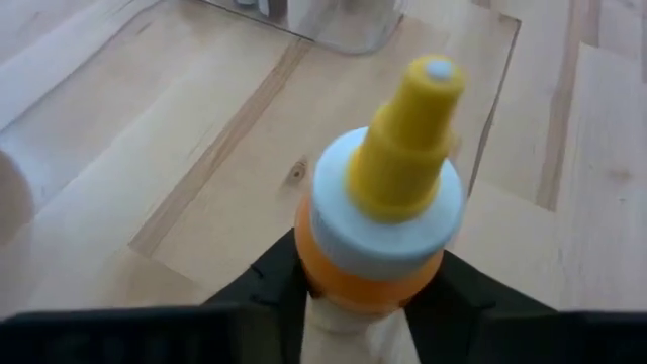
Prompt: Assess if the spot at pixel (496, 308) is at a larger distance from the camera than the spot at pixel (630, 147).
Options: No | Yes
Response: No

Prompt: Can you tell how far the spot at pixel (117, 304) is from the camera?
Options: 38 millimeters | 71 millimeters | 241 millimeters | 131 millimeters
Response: 131 millimeters

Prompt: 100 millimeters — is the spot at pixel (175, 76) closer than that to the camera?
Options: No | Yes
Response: No

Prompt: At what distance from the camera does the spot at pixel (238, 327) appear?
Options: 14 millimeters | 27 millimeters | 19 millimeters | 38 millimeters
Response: 38 millimeters

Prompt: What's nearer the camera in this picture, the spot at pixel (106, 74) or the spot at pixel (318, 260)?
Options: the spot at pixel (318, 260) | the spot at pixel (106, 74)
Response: the spot at pixel (318, 260)

